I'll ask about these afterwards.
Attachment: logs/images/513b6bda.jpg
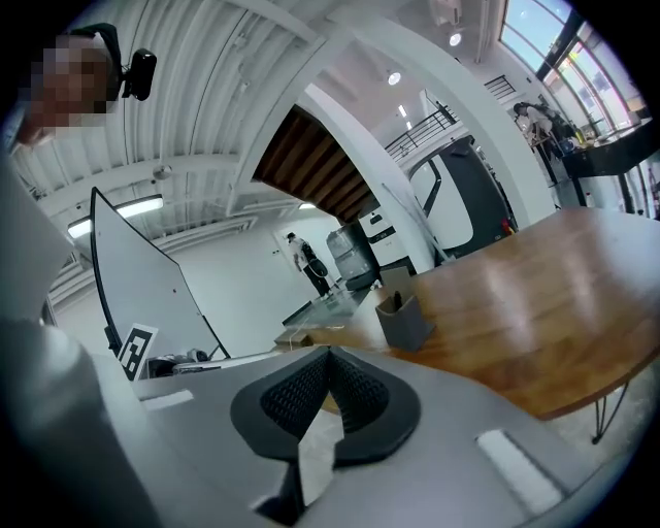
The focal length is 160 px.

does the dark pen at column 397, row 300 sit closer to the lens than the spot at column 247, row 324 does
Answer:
yes
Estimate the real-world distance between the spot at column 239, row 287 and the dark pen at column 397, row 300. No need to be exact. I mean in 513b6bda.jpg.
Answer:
The estimated distance from the dark pen at column 397, row 300 to the spot at column 239, row 287 is 3.2 metres.
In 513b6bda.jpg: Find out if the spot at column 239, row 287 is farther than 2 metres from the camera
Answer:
yes
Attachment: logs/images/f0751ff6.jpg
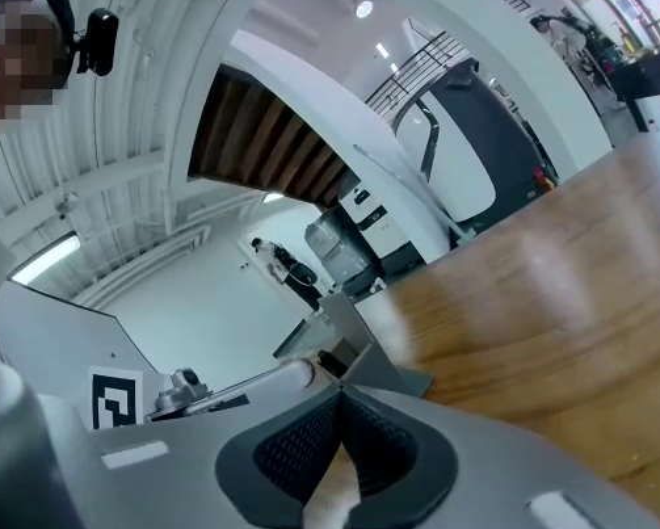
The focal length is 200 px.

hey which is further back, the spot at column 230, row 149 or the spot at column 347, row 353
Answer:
For the spot at column 230, row 149 versus the spot at column 347, row 353, the deeper object is the spot at column 230, row 149.
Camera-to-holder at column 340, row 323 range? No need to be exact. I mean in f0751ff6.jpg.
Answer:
Relative to the camera, the holder at column 340, row 323 sits at a depth of 0.2 metres.
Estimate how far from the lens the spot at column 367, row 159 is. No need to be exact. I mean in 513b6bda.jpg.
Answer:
The camera is separated from the spot at column 367, row 159 by 1.2 metres.
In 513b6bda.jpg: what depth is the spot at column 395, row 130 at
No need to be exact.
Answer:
The camera sees the spot at column 395, row 130 at a depth of 4.8 metres.
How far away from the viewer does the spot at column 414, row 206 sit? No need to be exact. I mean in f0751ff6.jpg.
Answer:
Seen from the camera, the spot at column 414, row 206 lies at a depth of 1.2 metres.
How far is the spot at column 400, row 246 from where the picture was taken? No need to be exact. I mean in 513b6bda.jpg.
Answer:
The camera depth at the spot at column 400, row 246 is 1.8 metres.
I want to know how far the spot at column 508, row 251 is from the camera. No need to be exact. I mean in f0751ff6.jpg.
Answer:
In camera coordinates, the spot at column 508, row 251 has a depth of 0.3 metres.
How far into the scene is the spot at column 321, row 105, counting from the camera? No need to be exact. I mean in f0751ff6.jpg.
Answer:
The distance between the lens and the spot at column 321, row 105 is 1.1 metres.
